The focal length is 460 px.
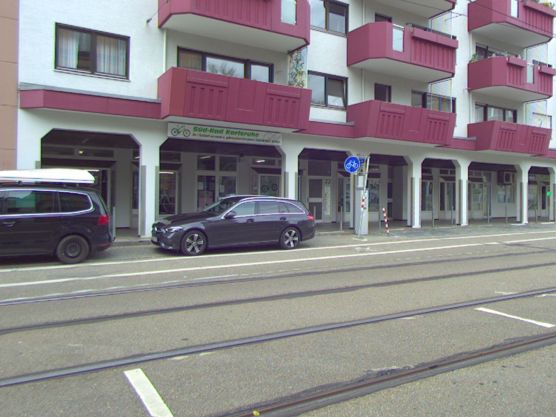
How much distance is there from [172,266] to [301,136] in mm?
8613

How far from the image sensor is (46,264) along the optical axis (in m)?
9.85

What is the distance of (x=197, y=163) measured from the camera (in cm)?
2328

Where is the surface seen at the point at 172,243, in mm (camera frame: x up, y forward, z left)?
(-821, 11567, 2611)

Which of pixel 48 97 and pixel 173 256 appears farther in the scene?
pixel 48 97

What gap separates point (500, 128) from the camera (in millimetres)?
20509

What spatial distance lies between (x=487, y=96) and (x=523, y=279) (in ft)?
56.3

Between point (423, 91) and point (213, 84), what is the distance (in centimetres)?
1061

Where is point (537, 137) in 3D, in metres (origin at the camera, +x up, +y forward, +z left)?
(3.35, 22.08, -12.90)

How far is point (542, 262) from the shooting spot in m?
9.64

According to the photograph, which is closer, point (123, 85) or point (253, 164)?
point (123, 85)

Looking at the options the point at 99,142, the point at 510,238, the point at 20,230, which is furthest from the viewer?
the point at 99,142

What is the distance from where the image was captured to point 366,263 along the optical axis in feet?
31.5

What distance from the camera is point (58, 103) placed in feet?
39.8

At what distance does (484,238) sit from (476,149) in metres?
8.55

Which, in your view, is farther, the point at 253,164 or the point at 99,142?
the point at 253,164

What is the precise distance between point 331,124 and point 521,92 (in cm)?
1168

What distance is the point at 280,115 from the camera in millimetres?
14655

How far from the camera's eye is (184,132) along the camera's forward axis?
14.3 m

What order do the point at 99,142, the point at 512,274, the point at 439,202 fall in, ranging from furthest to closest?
the point at 439,202
the point at 99,142
the point at 512,274

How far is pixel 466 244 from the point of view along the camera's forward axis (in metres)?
13.2

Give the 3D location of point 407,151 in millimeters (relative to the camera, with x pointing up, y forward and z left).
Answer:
(2336, 19430, -5582)

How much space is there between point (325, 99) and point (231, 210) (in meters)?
9.41
